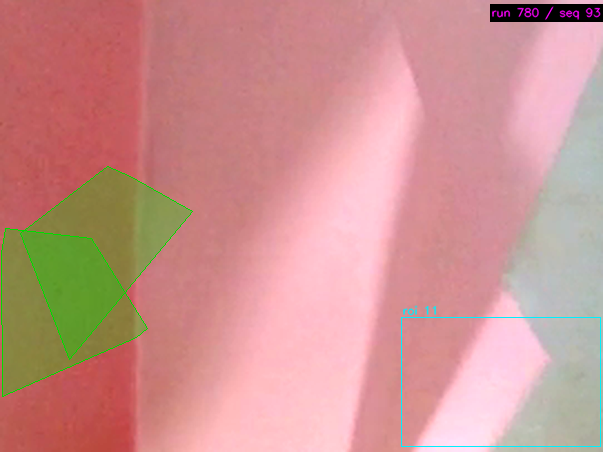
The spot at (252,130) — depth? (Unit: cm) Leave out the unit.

10.1

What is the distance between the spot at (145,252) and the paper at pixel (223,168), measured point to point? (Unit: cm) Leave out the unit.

1.3

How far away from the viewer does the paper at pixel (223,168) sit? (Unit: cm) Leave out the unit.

10.0

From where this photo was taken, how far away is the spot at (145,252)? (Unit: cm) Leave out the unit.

9.6

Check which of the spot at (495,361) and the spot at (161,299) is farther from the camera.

spot at (495,361)

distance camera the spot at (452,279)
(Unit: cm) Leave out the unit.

11.3

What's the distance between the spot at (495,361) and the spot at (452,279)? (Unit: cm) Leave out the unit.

1.3

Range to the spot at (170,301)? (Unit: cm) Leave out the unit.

9.7

